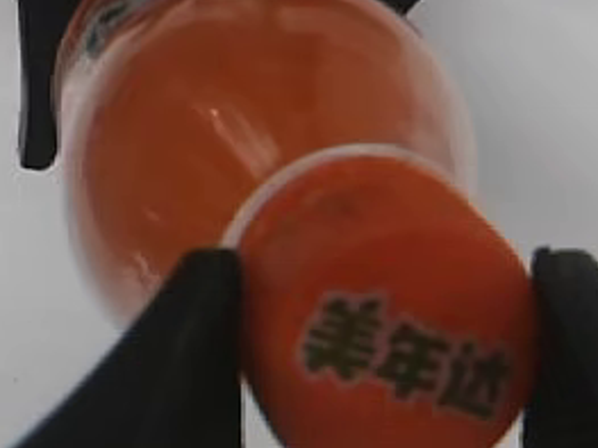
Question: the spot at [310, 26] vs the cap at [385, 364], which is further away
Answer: the spot at [310, 26]

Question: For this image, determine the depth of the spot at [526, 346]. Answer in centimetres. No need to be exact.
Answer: about 11 centimetres

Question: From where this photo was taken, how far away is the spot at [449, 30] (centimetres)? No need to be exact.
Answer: about 35 centimetres

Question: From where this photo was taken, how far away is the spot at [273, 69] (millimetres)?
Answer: about 150 millimetres

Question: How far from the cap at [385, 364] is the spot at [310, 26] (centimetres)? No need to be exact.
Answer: about 7 centimetres

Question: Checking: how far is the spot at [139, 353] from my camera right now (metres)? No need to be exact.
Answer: about 0.10 metres

